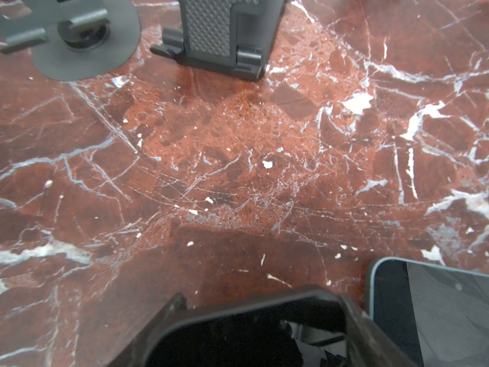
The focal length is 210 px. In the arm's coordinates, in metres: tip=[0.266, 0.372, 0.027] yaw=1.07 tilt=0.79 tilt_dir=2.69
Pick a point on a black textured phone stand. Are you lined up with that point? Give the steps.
Black textured phone stand: at (223, 41)
Going straight down, the gripper lands at: (257, 296)
Offset right in the image ~ -0.018 m
Offset up in the image ~ 0.139 m
Image right, in the arm's axes = (cos(yaw), sin(yaw)) = (cos(1.07), sin(1.07)) = (0.480, 0.877)
Image up, in the arm's axes = (-sin(yaw), cos(yaw)) = (-0.877, 0.480)
Move = offset right * image right + offset up * image up = -0.018 * (0.480, 0.877) + 0.139 * (-0.877, 0.480) = (-0.131, 0.051) m
Target = tip + move = (0.266, 0.372) + (-0.131, 0.051) = (0.135, 0.423) m
Length of the move = sqrt((-0.131)**2 + 0.051**2) = 0.141 m
Lined up (within 0.02 m)? 0.141 >= 0.02, so no
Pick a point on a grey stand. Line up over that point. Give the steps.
Grey stand: at (76, 40)
Going straight down, the gripper lands at: (257, 296)
Offset right in the image ~ -0.130 m
Offset up in the image ~ 0.163 m
Image right, in the arm's axes = (cos(yaw), sin(yaw)) = (cos(1.07), sin(1.07)) = (0.480, 0.877)
Image up, in the arm's axes = (-sin(yaw), cos(yaw)) = (-0.877, 0.480)
Move = offset right * image right + offset up * image up = -0.130 * (0.480, 0.877) + 0.163 * (-0.877, 0.480) = (-0.205, -0.036) m
Target = tip + move = (0.266, 0.372) + (-0.205, -0.036) = (0.061, 0.336) m
Length of the move = sqrt((-0.205)**2 + (-0.036)**2) = 0.208 m
Lined up before the move (within 0.02 m)? 0.208 >= 0.02, so no
